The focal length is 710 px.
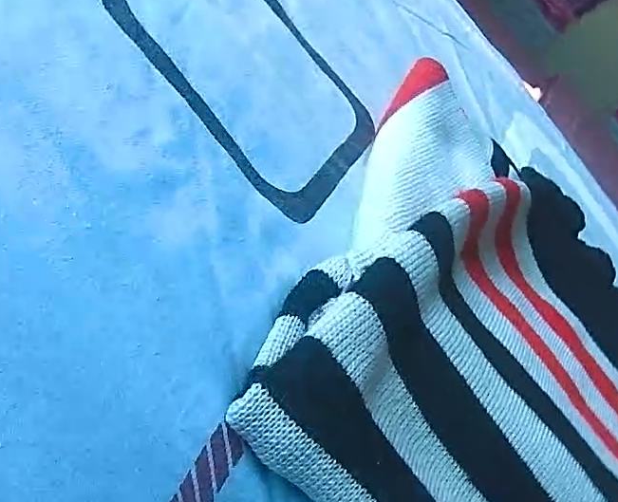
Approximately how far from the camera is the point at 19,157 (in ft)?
0.487

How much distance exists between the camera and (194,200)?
195mm

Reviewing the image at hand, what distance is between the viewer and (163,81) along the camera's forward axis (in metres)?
0.208

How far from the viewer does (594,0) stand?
93.96 inches

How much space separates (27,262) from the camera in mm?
141

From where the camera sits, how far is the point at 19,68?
6.24 inches

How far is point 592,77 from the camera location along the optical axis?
8.258 ft

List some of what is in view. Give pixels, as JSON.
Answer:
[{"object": "sweater", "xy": [482, 408]}]

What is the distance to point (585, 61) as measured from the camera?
2.498m
